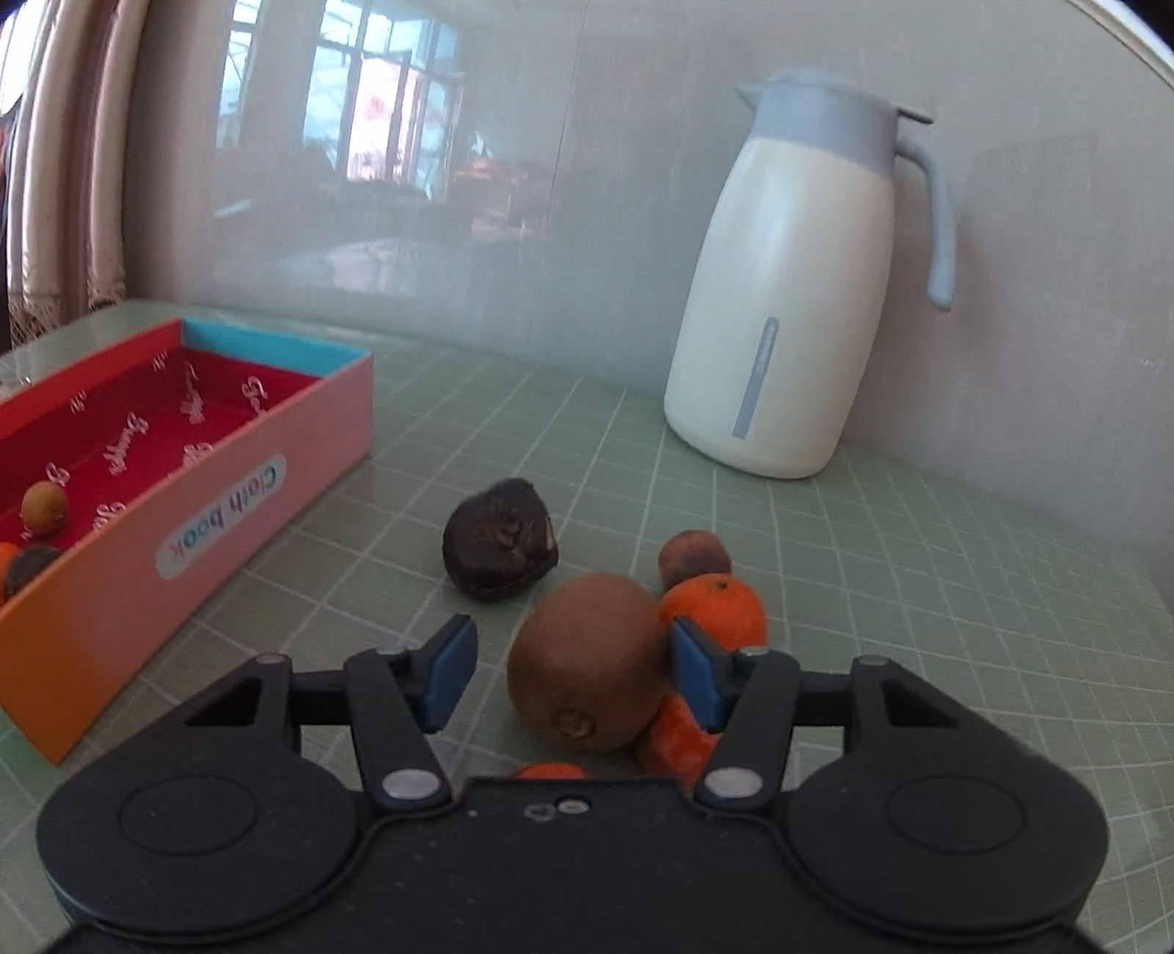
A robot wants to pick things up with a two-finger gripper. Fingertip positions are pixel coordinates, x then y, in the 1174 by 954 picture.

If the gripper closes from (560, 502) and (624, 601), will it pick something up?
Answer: No

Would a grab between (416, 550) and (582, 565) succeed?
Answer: Yes

